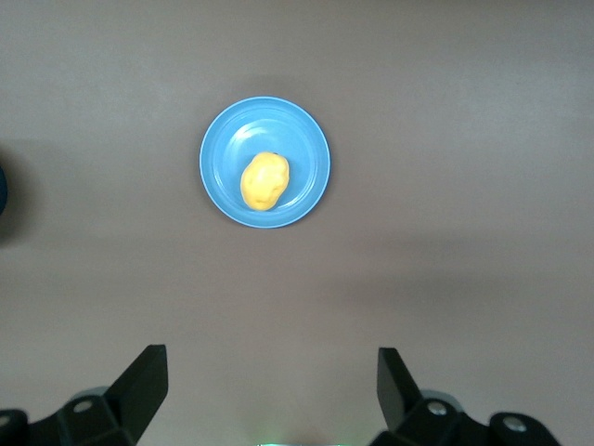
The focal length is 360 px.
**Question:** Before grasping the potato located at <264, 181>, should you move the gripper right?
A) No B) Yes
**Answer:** A

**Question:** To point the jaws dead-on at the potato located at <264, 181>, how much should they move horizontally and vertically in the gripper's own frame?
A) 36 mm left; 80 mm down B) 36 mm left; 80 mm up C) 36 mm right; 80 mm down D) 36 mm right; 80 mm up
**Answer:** B

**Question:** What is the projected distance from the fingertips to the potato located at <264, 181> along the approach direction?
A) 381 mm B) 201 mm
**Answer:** A

